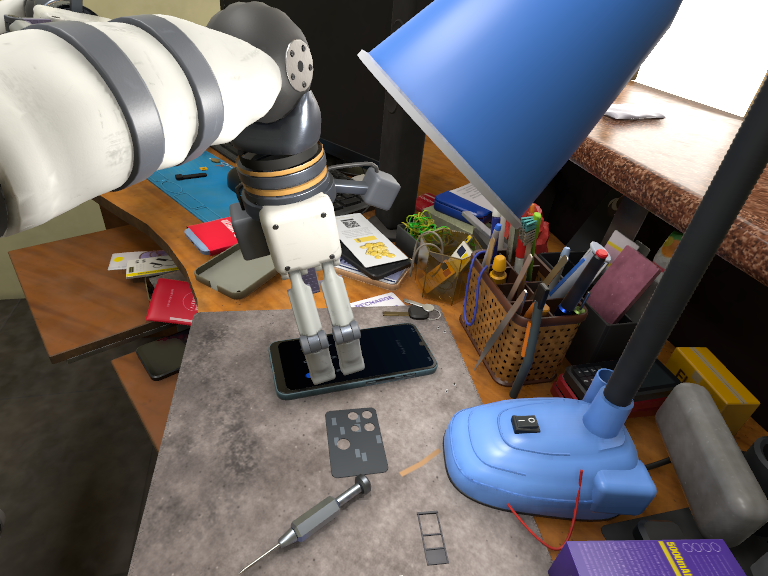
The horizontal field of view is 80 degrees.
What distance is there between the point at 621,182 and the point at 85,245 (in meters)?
0.801

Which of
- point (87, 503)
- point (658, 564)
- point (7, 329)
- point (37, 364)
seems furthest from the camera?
point (7, 329)

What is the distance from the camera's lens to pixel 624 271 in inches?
18.77

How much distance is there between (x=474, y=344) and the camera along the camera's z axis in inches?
20.28

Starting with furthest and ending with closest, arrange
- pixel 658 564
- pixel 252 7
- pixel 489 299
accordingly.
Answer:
pixel 489 299 > pixel 658 564 > pixel 252 7

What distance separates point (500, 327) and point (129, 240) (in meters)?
0.668

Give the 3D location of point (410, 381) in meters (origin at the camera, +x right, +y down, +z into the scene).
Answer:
(0.027, 0.094, 0.462)

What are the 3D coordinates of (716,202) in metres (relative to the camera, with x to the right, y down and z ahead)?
(0.189, -0.048, 0.261)

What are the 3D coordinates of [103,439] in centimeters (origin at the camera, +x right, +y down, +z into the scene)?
(-75.1, 40.5, 123.3)

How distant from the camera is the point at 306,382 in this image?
17.19 inches

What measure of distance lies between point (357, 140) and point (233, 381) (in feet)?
1.547

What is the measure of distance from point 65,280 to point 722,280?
33.83 inches

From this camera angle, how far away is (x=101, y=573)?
38.29 inches

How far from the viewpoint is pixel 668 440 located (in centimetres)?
40.7

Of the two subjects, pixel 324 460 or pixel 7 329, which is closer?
pixel 324 460

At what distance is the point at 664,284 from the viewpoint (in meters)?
0.293

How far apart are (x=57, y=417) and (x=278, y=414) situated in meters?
1.207

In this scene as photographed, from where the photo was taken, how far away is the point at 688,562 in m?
0.297

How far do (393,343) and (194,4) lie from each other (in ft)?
4.246

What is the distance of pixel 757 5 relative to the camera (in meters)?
0.682

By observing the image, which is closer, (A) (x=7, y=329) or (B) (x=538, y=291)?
(B) (x=538, y=291)

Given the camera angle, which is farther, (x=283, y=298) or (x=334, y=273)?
(x=283, y=298)

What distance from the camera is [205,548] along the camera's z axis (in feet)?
1.037
